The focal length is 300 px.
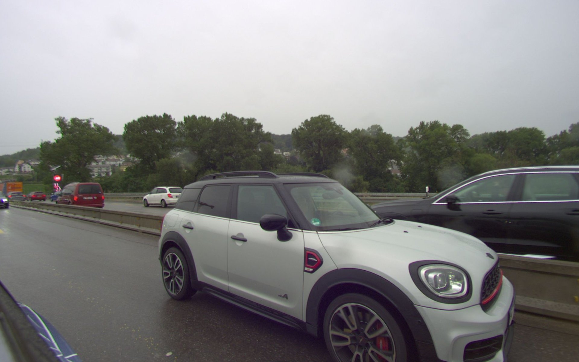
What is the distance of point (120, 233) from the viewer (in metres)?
9.92

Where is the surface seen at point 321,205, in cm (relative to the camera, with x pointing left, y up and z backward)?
(-51, -34, -419)

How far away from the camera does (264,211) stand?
177 inches

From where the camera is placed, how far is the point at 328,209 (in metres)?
4.14

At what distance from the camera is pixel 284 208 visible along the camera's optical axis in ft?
15.3

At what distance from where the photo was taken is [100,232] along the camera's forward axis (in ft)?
32.4

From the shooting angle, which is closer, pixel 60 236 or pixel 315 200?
pixel 315 200

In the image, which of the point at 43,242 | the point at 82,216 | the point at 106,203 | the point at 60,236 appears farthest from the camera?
the point at 106,203

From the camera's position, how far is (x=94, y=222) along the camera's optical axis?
41.3ft

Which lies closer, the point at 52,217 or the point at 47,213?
the point at 52,217

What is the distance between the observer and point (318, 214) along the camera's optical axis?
4121mm

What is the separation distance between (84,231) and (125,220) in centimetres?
138

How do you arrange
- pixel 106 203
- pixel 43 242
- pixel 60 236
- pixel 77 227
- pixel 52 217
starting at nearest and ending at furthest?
pixel 43 242, pixel 60 236, pixel 77 227, pixel 52 217, pixel 106 203

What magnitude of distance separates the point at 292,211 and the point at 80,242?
6.94 metres

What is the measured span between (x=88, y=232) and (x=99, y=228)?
39.0 inches

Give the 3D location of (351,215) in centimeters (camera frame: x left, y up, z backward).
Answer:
(-86, -45, -388)

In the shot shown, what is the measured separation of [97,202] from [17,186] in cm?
6298

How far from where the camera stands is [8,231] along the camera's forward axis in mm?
10710

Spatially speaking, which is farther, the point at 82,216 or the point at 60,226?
the point at 82,216

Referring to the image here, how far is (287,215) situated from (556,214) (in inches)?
141

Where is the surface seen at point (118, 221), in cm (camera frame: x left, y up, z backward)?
(609, -146, -1099)

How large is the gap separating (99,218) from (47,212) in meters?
9.73

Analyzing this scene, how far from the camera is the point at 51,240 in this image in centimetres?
868
